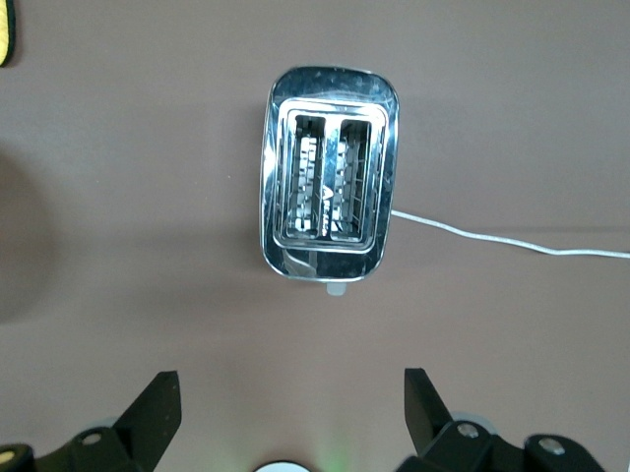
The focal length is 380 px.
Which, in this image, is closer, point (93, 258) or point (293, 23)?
point (293, 23)

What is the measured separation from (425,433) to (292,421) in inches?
24.98

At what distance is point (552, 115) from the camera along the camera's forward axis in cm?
61.2

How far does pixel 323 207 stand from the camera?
444 millimetres

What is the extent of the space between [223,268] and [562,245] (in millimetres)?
579

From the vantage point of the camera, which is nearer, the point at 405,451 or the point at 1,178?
the point at 1,178

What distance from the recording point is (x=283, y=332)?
0.66 metres

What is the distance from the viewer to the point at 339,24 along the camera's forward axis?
57.4 cm

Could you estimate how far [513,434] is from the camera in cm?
71.3

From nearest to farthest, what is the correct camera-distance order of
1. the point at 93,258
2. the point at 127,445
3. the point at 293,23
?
the point at 127,445, the point at 293,23, the point at 93,258

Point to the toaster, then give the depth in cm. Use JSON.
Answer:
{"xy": [330, 182], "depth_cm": 43.8}

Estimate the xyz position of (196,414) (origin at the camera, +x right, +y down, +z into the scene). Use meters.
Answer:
(-0.216, 0.317, 0.676)

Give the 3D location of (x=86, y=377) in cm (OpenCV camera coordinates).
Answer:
(-40.1, 24.2, 65.4)

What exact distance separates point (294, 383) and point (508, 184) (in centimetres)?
50.0

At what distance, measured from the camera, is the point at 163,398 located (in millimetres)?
135

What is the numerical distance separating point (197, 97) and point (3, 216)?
1.192 feet

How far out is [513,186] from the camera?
0.63 metres

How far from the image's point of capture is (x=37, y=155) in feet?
1.92
